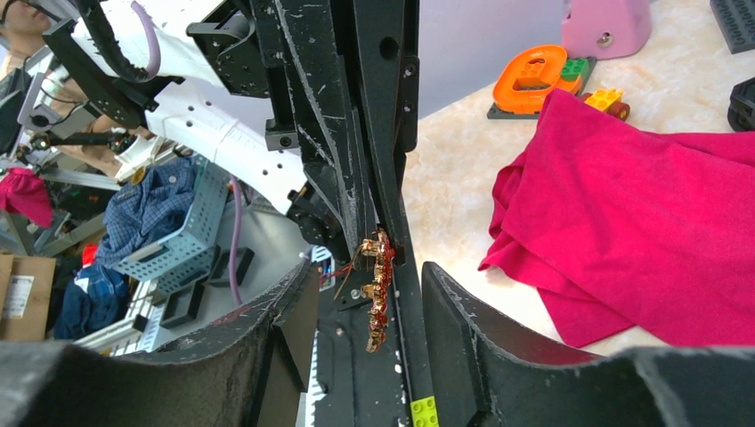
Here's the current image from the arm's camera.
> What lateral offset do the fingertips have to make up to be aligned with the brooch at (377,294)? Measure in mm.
Right by 4 millimetres
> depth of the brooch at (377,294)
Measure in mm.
129 millimetres
